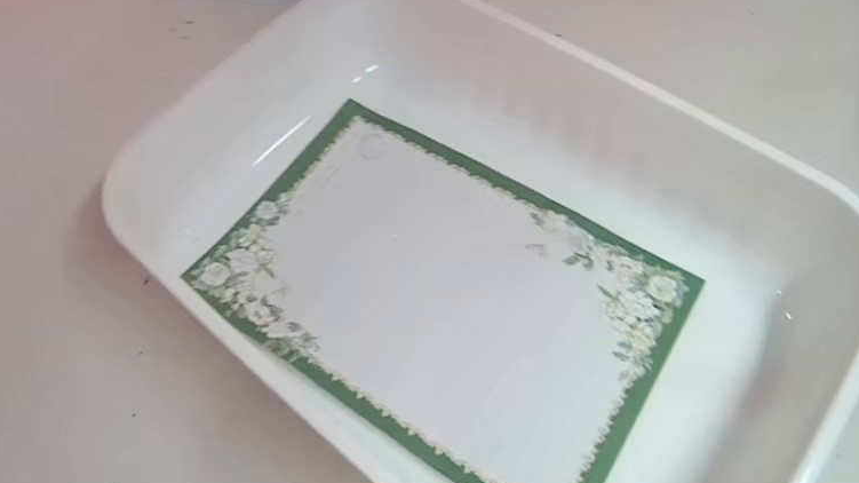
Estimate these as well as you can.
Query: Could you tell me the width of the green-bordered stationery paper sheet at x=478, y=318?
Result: 6.5 inches
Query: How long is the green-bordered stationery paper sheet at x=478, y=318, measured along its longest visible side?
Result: 9.6 inches
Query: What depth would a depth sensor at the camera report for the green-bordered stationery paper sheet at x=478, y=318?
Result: 16.5 inches
